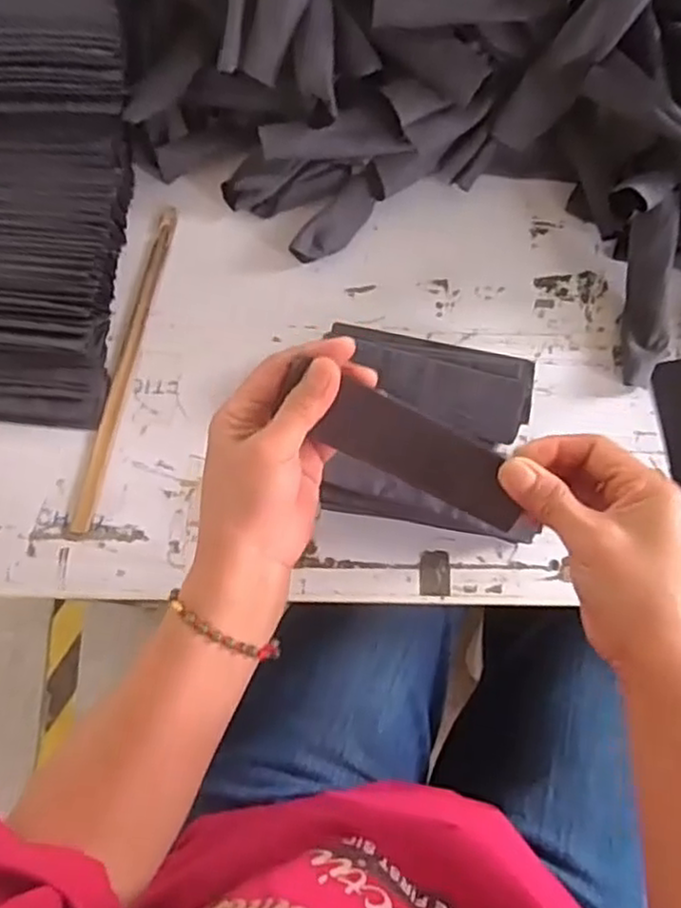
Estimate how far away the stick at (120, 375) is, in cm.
54.8
